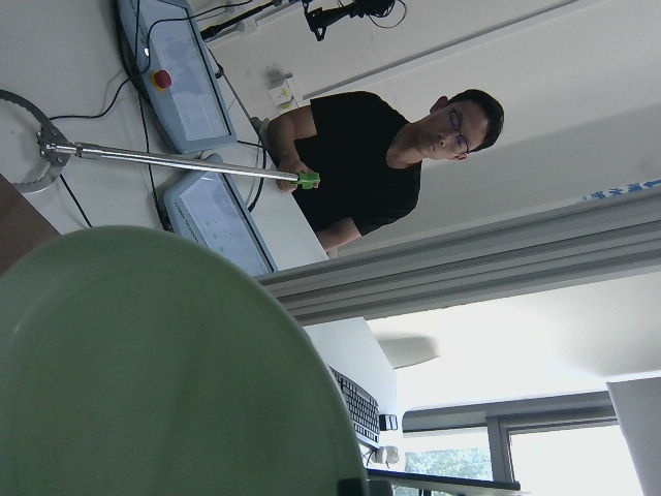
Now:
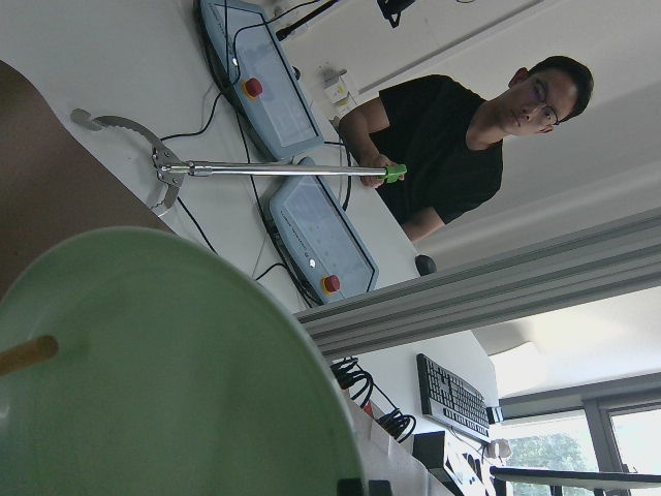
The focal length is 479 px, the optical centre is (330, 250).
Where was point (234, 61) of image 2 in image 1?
[146, 51]
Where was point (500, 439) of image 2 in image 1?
[390, 446]
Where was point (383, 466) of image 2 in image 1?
hidden
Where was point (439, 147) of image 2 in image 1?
[361, 161]
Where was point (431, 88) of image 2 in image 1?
[357, 103]
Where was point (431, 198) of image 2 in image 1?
[350, 209]
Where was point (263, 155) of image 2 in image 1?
[167, 146]
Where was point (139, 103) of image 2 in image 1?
[32, 80]
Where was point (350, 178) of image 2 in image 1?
[263, 179]
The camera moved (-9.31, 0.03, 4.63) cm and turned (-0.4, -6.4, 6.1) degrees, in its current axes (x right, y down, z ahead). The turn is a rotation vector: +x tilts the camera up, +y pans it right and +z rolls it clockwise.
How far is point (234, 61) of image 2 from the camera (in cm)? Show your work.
In image 1: (146, 51)
Lens distortion: small
With the camera's turn undone = (146, 51) rotated by (0.4, 6.4, -6.1) degrees = (185, 72)
Disparity in x = 185 − 234 = -49 px
Pixels from centre = 185 − 330 = -145 px
Depth = (focal length × move right − pixels from centre × move ahead) / disparity = (479 × (-9.31) − (-145) × 4.63) / (-49) = (-4459.49 − (-671.35)) / (-49) = -3788.14 / (-49) = 77.3 cm
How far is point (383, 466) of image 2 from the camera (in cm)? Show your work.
In image 1: hidden, so can't triangulate
Depth by eye ≈ 65.8 cm
